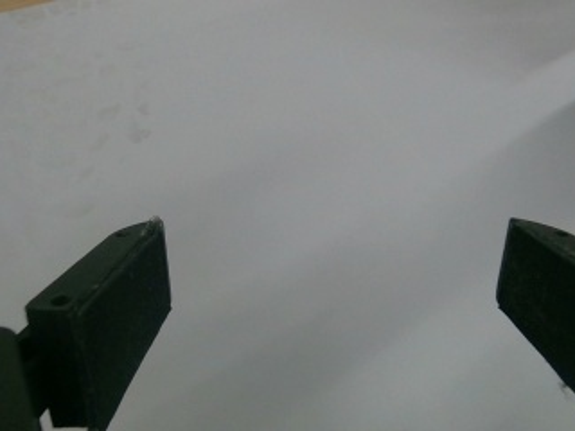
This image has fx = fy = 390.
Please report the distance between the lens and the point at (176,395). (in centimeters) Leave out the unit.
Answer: 14.9
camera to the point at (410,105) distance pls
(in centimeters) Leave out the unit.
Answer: 24.1
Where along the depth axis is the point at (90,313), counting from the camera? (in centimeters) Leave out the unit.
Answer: 6.5
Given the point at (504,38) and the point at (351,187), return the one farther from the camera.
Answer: point at (504,38)
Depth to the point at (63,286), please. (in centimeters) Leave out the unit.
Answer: 6.8
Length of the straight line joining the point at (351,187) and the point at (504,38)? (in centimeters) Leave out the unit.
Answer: 18.6
